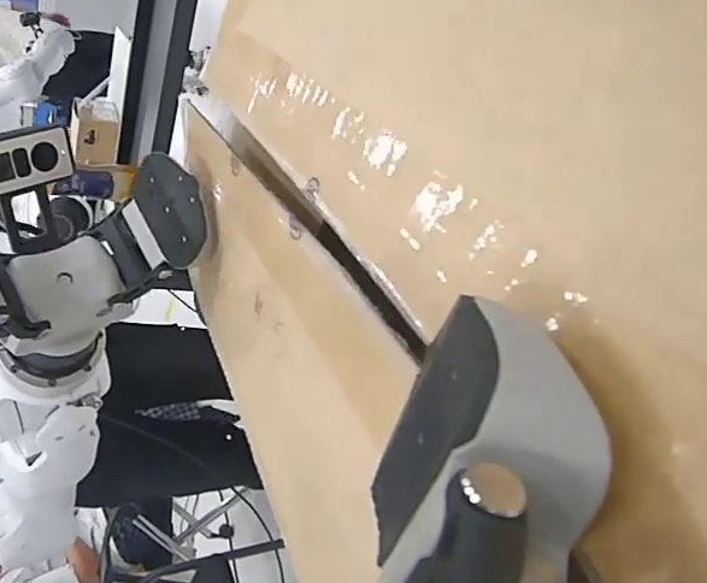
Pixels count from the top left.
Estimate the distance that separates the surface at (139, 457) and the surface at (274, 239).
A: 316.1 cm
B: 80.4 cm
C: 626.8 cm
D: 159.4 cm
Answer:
B
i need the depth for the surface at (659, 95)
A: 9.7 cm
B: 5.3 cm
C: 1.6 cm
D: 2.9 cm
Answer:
A
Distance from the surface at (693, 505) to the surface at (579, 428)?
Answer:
1.6 cm.
